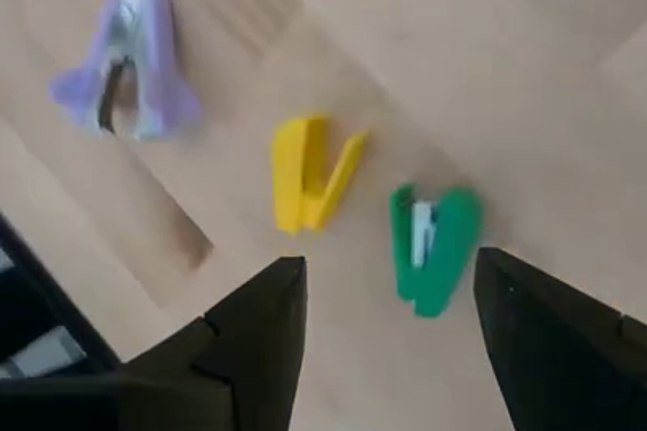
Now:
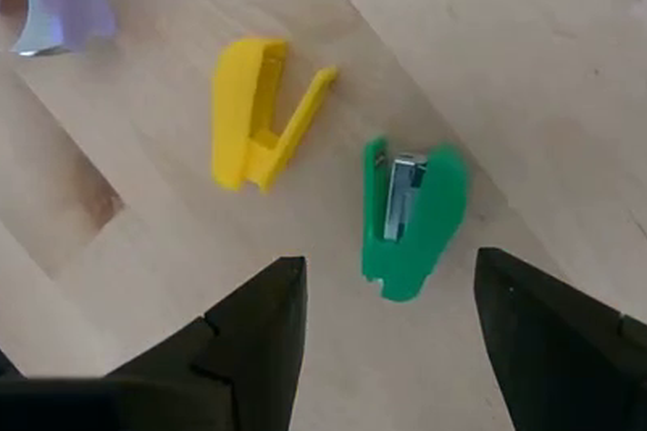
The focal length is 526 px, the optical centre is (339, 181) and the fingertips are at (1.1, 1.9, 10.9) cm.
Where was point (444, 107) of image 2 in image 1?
[456, 155]
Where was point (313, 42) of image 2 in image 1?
[349, 115]
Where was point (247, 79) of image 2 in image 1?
[297, 147]
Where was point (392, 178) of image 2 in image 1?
[415, 215]
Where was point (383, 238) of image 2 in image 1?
[412, 264]
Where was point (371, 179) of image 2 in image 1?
[398, 218]
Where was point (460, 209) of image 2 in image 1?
[474, 236]
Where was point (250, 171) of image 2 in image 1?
[305, 219]
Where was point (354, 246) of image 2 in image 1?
[390, 273]
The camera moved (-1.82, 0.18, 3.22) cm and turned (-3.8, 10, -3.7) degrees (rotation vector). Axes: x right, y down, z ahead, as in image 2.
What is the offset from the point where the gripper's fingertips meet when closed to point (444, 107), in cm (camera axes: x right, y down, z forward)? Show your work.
In image 1: (456, 155)
Lens distortion: small
Without the rotation = (456, 155) rotated by (3.8, -10, 3.7) degrees = (365, 125)
Parallax in x = 365 - 444 = -79 px
Pixels from centre = 365 - 339 = 26 px
Depth = (focal length · move right - pixels from centre · move ahead) / parallax = (526 · (-1.82) - 26 · 3.22) / (-79) = (-957.32 - 83.72) / (-79) = -1041.04 / (-79) = 13.2 cm
Right of the camera = (x - centre x) · depth / focal length = (444 - 339) · 13.2 / 526 = 2.6 cm
Down from the camera = (y - centre y) · depth / focal length = (107 - 181) · 13.2 / 526 = -1.9 cm
Offset = (right, down, depth) - fingertips = (2.6, -1.9, 13.2) - (1.1, 1.9, 10.9) = (1.5, -3.8, 2.3) cm
Would closing now pinch that exact spot? no
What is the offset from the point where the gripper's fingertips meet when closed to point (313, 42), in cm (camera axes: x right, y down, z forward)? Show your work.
In image 1: (349, 115)
Lens distortion: small
Without the rotation = (349, 115) rotated by (3.8, -10, 3.7) degrees = (262, 76)
Parallax in x = 262 - 313 = -51 px
Pixels from centre = 262 - 339 = -77 px
Depth = (focal length · move right - pixels from centre · move ahead) / parallax = (526 · (-1.82) - (-77) · 3.22) / (-51) = (-957.32 - (-247.94)) / (-51) = -709.38 / (-51) = 13.9 cm
Right of the camera = (x - centre x) · depth / focal length = (313 - 339) · 13.9 / 526 = -0.7 cm
Down from the camera = (y - centre y) · depth / focal length = (42 - 181) · 13.9 / 526 = -3.7 cm
Offset = (right, down, depth) - fingertips = (-0.7, -3.7, 13.9) - (1.1, 1.9, 10.9) = (-1.8, -5.6, 3.0) cm
Would closing now pinch that exact spot? no
